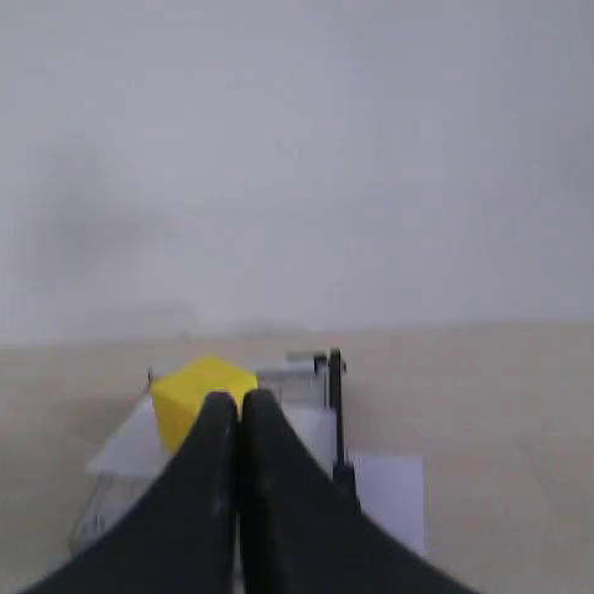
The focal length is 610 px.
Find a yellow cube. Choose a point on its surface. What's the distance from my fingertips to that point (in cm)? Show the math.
Where the fingertips would meet: pixel (239, 433), depth ≈ 12.0 cm
Yellow cube: pixel (178, 392), depth ≈ 46.0 cm
Forward = object depth - fingertip depth = 46.0 - 12.0 = 34.0 cm
Right of the fingertips ≈ -4.7 cm
Down from the fingertips ≈ 6.0 cm
Total distance = √(forward² + right² + down²) = √(34.0² + (-4.7)² + 6.0²) = 34.8 cm
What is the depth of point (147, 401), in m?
0.57
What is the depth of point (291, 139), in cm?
64.2
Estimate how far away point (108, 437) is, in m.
0.59
